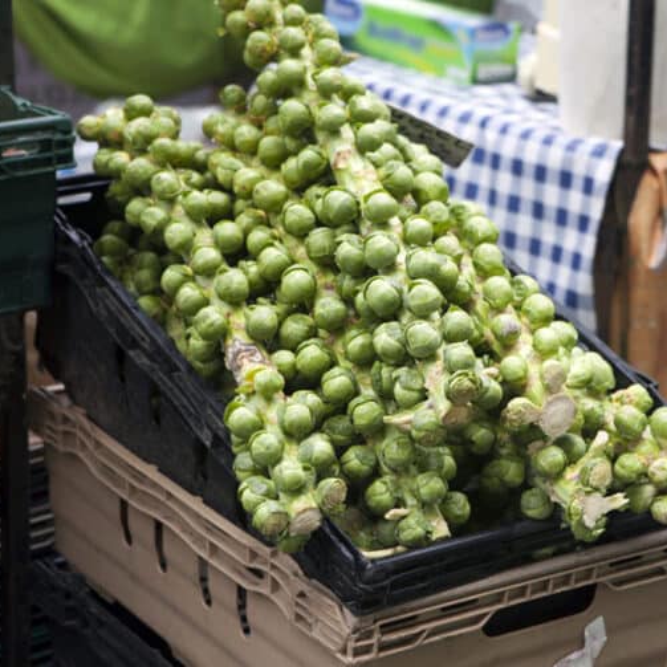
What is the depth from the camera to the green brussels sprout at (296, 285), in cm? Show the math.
Edge pixels: (296, 264), (296, 306)
Physical span across the line of sight ≈ 4.1 cm
Apparent span = 306 − 264 = 42 px
Focal length ≈ 1790 px
Depth = focal length × physical span ÷ apparent span = 1790 × 4.1 ÷ 42 = 174.7 cm
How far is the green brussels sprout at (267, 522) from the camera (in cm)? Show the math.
Edge pixels: (258, 505), (284, 533)
Physical span across the line of sight ≈ 3.5 cm
Apparent span = √((284 − 258)² + (533 − 505)²) = 38 px
Depth = focal length × physical span ÷ apparent span = 1790 × 3.5 ÷ 38 = 164.9 cm
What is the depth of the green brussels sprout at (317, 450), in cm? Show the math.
Edge pixels: (306, 438), (328, 469)
Physical span across the line of sight ≈ 3.5 cm
Apparent span = √((328 − 306)² + (469 − 438)²) = 38 px
Depth = focal length × physical span ÷ apparent span = 1790 × 3.5 ÷ 38 = 164.9 cm
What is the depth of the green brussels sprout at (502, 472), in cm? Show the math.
Edge pixels: (480, 474), (525, 474)
Physical span across the line of sight ≈ 4.3 cm
Apparent span = 525 − 480 = 45 px
Depth = focal length × physical span ÷ apparent span = 1790 × 4.3 ÷ 45 = 171.0 cm
